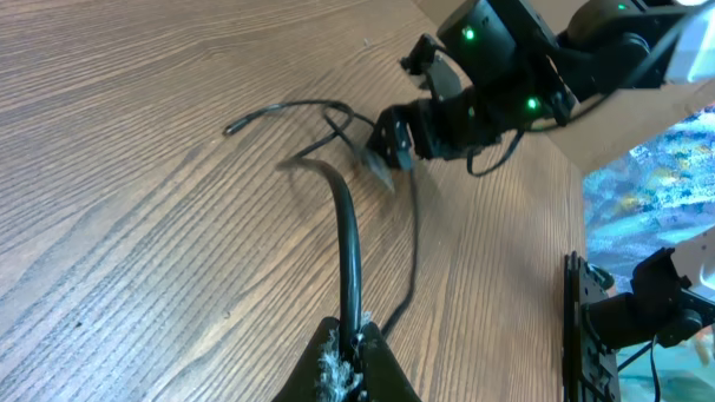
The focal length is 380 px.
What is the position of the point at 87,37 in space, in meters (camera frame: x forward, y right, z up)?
(0.344, -0.245, 0.149)

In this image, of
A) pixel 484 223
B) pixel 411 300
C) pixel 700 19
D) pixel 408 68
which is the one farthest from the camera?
pixel 484 223

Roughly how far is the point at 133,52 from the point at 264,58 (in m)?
0.152

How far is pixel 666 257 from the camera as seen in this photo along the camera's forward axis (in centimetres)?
44.6

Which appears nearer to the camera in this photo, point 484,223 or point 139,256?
point 139,256

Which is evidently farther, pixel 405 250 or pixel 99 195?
pixel 405 250

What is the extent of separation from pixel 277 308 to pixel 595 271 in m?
0.549

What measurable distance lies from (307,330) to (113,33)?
33.2 centimetres

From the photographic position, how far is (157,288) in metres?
0.266

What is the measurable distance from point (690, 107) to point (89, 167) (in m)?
1.070

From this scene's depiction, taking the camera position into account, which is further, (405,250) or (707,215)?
(707,215)

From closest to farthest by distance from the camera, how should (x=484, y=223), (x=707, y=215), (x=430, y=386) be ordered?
1. (x=430, y=386)
2. (x=484, y=223)
3. (x=707, y=215)

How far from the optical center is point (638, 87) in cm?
30.3

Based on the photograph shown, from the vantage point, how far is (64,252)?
0.245 m

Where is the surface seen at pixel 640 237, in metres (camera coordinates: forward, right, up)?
(1.037, 0.768, -0.099)

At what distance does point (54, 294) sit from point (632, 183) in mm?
1189

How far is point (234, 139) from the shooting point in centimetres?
37.7

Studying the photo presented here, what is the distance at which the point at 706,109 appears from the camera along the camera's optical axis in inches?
33.73

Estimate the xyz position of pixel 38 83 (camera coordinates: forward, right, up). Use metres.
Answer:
(0.296, -0.250, 0.092)

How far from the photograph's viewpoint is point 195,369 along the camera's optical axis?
0.829 ft

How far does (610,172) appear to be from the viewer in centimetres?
101.5

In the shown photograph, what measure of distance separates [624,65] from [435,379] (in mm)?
310

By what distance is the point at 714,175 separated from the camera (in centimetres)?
89.6
